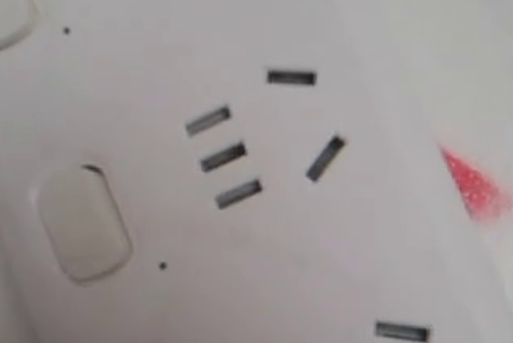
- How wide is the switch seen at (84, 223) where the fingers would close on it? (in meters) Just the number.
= 0.014
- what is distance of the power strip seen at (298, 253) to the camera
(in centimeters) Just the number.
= 13.0
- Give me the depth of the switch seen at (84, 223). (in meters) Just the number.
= 0.137
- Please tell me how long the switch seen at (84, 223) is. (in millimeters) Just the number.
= 20
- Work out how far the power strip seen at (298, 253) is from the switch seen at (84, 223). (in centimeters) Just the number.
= 3.7
